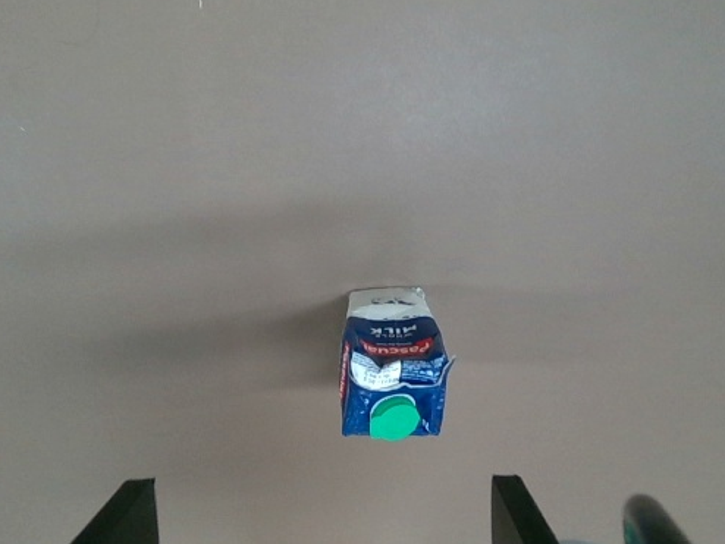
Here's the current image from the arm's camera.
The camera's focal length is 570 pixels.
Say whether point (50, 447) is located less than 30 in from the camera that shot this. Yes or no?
yes
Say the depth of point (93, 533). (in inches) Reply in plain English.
Point (93, 533) sits 4.7 in from the camera.
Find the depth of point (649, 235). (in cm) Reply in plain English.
From the viewpoint of this photo, point (649, 235) is 55.7 cm away.
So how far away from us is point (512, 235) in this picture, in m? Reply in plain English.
Along the camera's viewing axis, point (512, 235) is 0.556 m out.
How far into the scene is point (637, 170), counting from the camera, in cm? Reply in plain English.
In this image, the depth of point (637, 170) is roughly 54.3 cm.
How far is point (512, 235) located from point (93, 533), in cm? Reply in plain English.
Point (512, 235) and point (93, 533) sit about 49.1 cm from each other.
